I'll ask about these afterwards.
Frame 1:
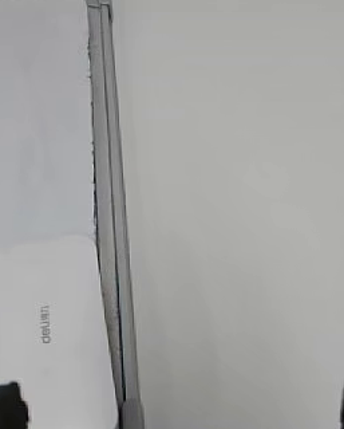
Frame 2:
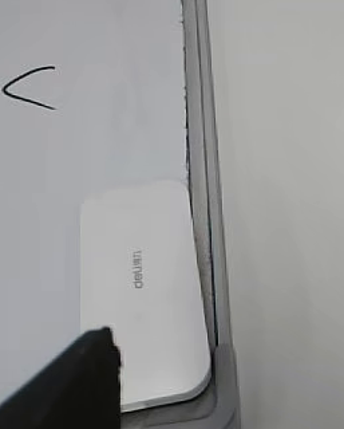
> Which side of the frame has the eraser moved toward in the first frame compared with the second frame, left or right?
Left.
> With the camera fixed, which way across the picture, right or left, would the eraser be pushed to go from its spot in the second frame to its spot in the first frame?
Left.
